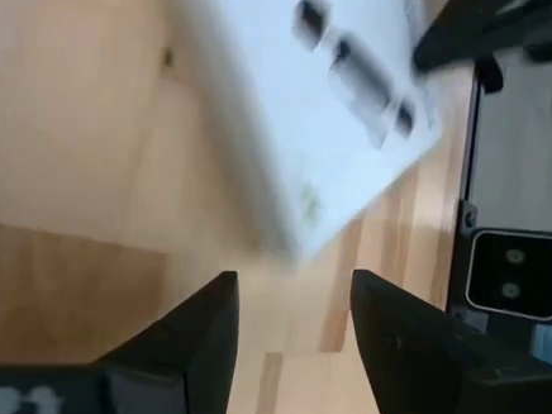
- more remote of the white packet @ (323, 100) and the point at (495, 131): the point at (495, 131)
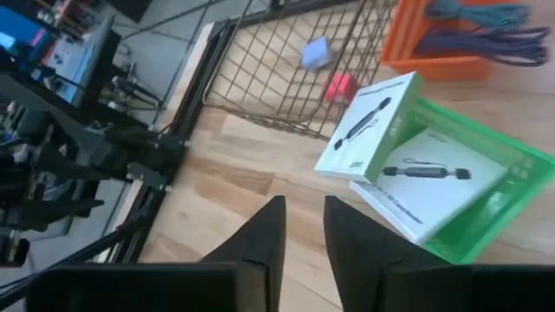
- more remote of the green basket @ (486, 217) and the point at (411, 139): the point at (411, 139)
